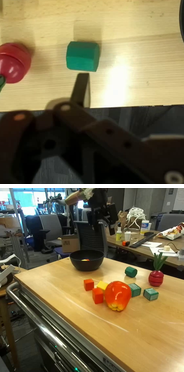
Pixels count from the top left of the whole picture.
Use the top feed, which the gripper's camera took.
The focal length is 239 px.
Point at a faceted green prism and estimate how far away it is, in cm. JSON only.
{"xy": [82, 56], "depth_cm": 30.8}
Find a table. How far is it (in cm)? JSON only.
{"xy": [138, 12], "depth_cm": 30.2}
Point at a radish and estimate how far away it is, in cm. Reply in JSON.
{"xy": [9, 63], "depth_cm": 31.4}
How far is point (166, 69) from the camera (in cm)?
34.3
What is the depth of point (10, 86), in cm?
40.3
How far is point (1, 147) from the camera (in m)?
0.086
